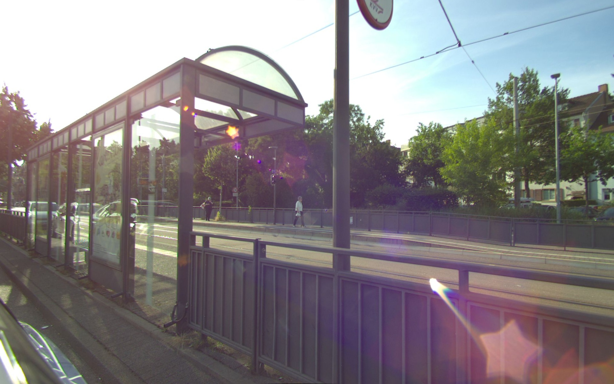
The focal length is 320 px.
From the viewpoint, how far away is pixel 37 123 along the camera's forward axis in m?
14.3

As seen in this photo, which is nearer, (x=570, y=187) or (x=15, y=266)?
(x=15, y=266)

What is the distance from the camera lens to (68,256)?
6501mm

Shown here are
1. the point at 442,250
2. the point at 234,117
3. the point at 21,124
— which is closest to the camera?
the point at 234,117

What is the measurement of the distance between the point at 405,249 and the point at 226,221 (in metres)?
14.4

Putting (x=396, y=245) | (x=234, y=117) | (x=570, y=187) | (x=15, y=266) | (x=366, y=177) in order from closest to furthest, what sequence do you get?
(x=234, y=117), (x=15, y=266), (x=396, y=245), (x=366, y=177), (x=570, y=187)

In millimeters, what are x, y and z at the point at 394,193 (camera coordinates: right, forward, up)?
(7739, 26848, -177)

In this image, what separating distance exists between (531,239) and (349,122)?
1188 centimetres

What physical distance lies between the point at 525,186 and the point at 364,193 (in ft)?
68.0

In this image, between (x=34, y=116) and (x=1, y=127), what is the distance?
1.72m

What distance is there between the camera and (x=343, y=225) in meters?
15.9

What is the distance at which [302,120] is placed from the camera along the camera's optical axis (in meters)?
4.40

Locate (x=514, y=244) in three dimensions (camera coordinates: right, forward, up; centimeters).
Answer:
(746, 1124, -184)

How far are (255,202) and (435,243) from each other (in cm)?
2326

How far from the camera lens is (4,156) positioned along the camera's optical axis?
13867mm

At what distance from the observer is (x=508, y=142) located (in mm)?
21951

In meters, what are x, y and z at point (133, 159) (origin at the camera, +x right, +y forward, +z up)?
(-2.11, 4.00, 0.39)

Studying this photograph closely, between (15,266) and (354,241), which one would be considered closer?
(15,266)

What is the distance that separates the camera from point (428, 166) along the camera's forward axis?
3059 centimetres

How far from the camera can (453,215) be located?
72.5 feet

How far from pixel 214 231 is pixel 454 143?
1927 centimetres

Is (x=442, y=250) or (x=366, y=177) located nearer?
(x=442, y=250)

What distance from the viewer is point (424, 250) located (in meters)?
10.3
